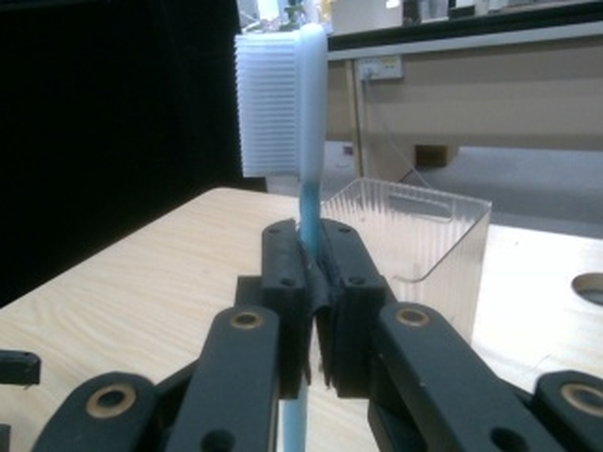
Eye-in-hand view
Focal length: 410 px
What is the depth value of point 326,355 (feet)? Reply in plain English.

Roughly 0.3 ft.

depth from camera for point 136,159
Use feet. Reply in plain English.

It's 4.7 ft away.

Point 51,112 and point 519,153: how much farther off is the second one (feet)? Reply in plain English.

Point 519,153 is 3.5 ft farther back.

In this picture, how far from the camera is point 95,78 (feet)? Reply in plain English.

It's about 4.1 ft away.

For this image, determine the depth of point 12,242. Use feet. Reply in plain English.

About 3.7 ft from the camera.

Distance of point 172,95 from the lens (feet)? Reply in plain English.

Roughly 4.8 ft from the viewpoint.

